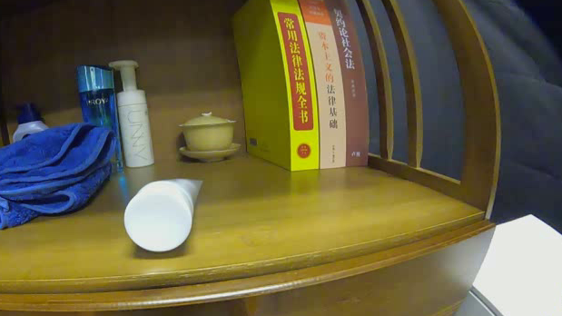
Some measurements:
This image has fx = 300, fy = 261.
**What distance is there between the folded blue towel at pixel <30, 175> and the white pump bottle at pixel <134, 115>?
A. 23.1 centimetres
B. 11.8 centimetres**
A

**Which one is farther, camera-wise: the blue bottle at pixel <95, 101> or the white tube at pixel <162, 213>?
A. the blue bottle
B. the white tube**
A

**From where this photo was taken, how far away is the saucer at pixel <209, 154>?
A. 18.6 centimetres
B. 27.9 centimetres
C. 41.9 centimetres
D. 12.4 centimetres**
C

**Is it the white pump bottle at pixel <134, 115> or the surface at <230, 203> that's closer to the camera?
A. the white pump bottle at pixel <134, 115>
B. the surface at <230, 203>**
B

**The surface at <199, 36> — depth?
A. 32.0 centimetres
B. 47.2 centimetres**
B

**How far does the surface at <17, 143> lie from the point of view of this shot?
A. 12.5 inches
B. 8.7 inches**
B

